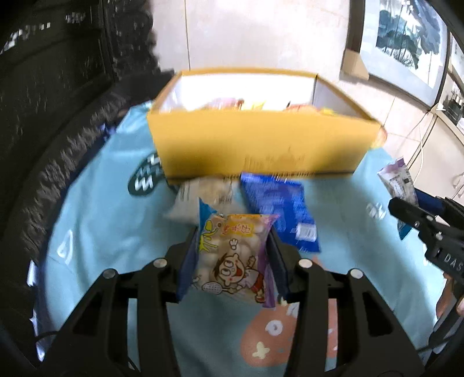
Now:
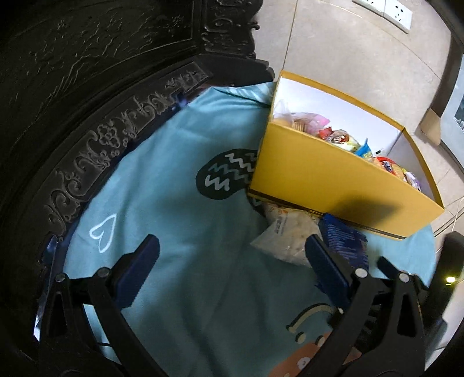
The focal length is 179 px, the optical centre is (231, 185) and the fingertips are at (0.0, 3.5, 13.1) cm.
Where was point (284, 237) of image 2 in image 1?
[191, 201]
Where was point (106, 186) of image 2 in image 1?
[62, 213]
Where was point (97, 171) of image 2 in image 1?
[52, 202]
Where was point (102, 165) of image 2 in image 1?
[54, 197]
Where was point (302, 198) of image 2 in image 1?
[209, 167]
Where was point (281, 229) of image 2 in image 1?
[186, 196]
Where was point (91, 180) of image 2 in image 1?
[49, 210]
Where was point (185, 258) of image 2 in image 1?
[130, 249]
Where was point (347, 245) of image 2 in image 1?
[270, 194]
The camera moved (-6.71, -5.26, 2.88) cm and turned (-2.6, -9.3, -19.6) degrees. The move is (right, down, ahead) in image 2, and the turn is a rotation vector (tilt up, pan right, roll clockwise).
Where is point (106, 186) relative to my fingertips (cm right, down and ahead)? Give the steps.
Match in image 1: (62, 213)
Lens distortion: too large to triangulate
Depth ≈ 19.1 cm
Right of the camera ≈ -16.2 cm
Down from the camera ≈ 0.2 cm
Offset = (right, down, depth) - fingertips = (-16.2, 0.2, 19.1) - (0.0, 3.5, 13.1) = (-16.2, -3.3, 6.0) cm
If I closed now, would that point be between the fingertips? no
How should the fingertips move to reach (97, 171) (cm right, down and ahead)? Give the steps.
Match in image 1: (52, 202)
Lens distortion: too large to triangulate
Depth ≈ 17.5 cm
Right of the camera ≈ -16.6 cm
Down from the camera ≈ -1.7 cm
Offset = (right, down, depth) - fingertips = (-16.6, -1.7, 17.5) - (0.0, 3.5, 13.1) = (-16.6, -5.2, 4.4) cm
If I closed now, would that point be between the fingertips? no
